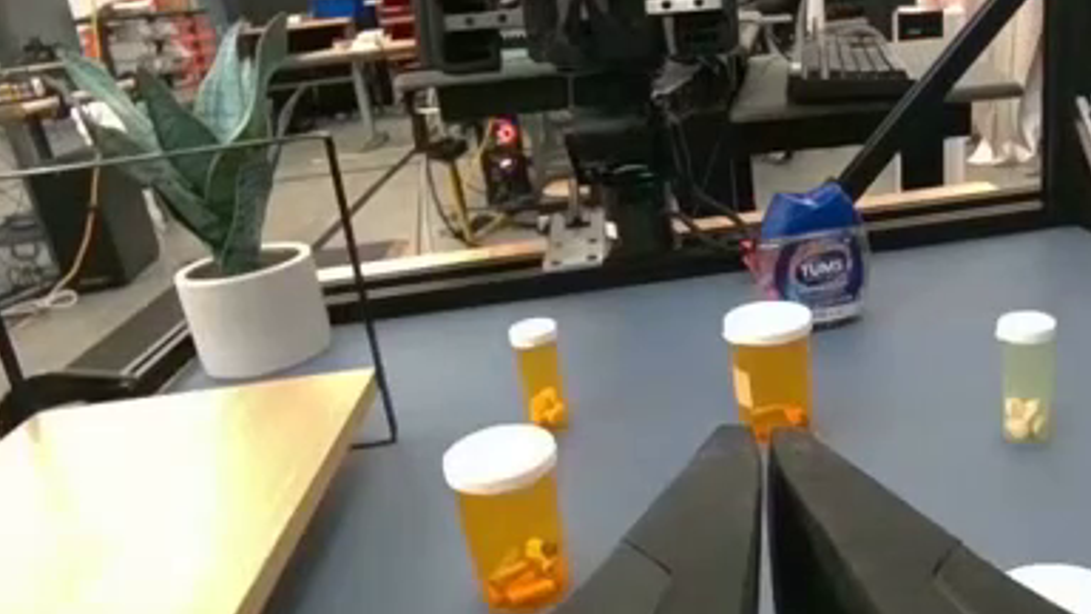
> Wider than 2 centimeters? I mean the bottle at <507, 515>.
yes
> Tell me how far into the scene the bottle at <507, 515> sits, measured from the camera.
32.6 centimeters
